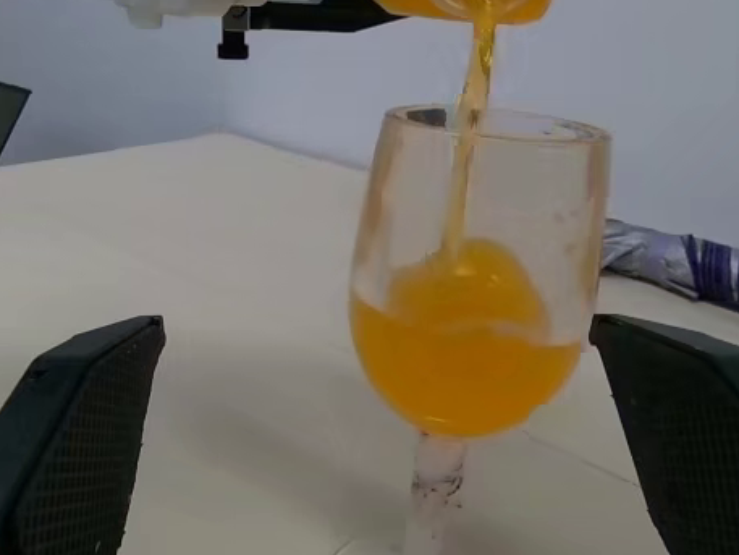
Depth reading at the spot at column 125, row 474 in centimetres? Number only. 8.2
Camera distance of the spot at column 485, row 526 in centimetres? Number only. 27.6
Is the spot at column 235, row 283 more in the foreground than the spot at column 700, row 385? Yes or no? no
